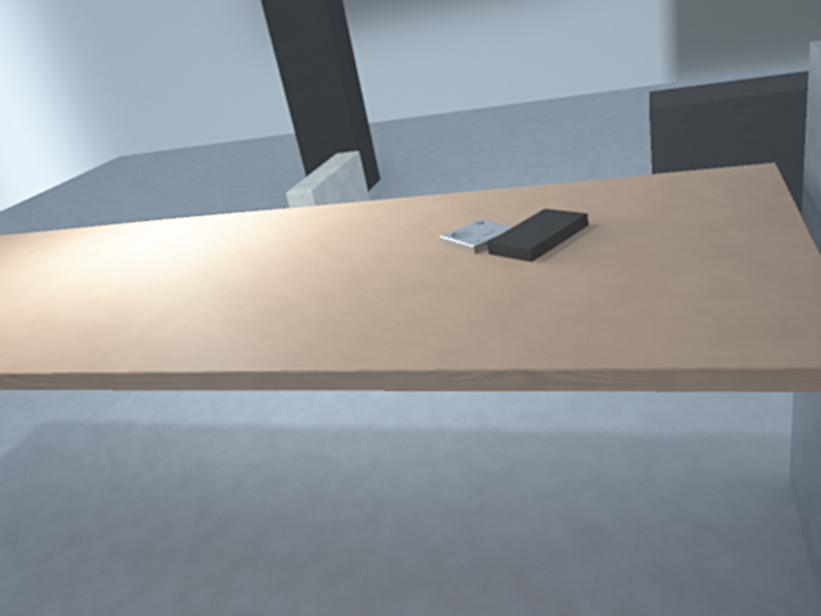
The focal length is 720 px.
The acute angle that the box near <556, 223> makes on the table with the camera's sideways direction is 45°.
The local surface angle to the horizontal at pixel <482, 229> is 1°.
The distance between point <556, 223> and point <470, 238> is 5.3 inches.
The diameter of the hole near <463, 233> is 1.7 inches.
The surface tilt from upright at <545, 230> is 89°.
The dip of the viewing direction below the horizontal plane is 25°.
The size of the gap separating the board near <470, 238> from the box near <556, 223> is 0.3 inches.
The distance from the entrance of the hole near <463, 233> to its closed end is 0.2 inches.
